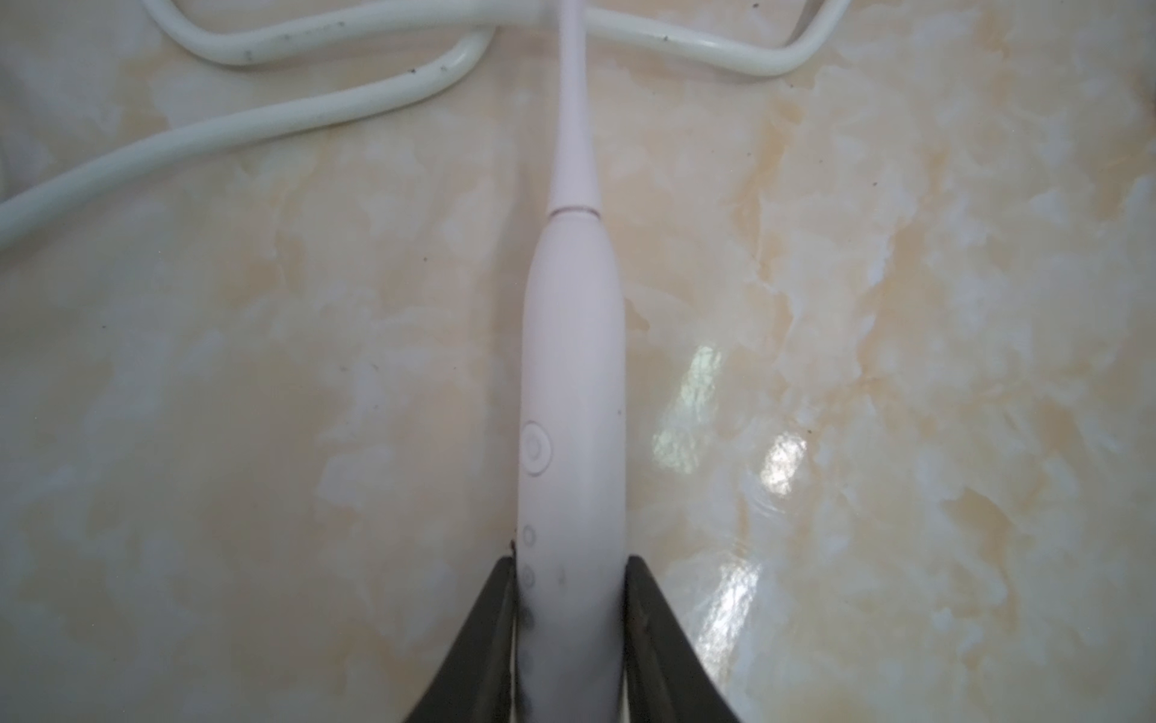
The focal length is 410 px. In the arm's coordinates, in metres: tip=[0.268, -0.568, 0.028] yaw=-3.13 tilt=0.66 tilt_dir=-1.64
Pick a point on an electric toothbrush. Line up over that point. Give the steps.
Electric toothbrush: pixel (572, 445)
Where the gripper would land: (573, 581)
Gap right in the picture ≈ -0.002 m
Gap up in the picture ≈ 0.029 m
Picture right, in the arm's axes = (cos(yaw), sin(yaw)) = (cos(-3.13), sin(-3.13)) = (-1.000, -0.012)
Picture up, in the arm's axes = (-sin(yaw), cos(yaw)) = (0.012, -1.000)
Move = gap right · picture right + gap up · picture up = -0.002 · (-1.000, -0.012) + 0.029 · (0.012, -1.000) = (0.002, -0.029) m
Target = tip + move = (0.268, -0.568) + (0.002, -0.029) = (0.270, -0.597) m
Length of the move = √(0.002² + (-0.029)²) = 0.029 m
Lined up to begin with (within 0.02 m)? 0.029 ≥ 0.02, so no
